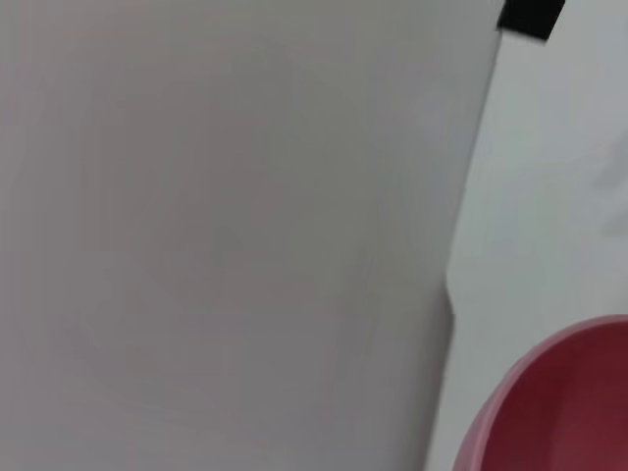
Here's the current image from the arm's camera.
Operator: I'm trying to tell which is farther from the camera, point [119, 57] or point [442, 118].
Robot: Point [442, 118]
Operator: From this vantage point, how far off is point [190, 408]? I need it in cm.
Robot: Roughly 39.1 cm
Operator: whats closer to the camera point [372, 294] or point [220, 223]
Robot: Point [220, 223]
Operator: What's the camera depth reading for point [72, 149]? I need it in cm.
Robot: Roughly 36.6 cm
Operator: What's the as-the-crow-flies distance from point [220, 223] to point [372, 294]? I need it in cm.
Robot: Roughly 14.4 cm
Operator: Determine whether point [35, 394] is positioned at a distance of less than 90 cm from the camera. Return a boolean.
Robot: True
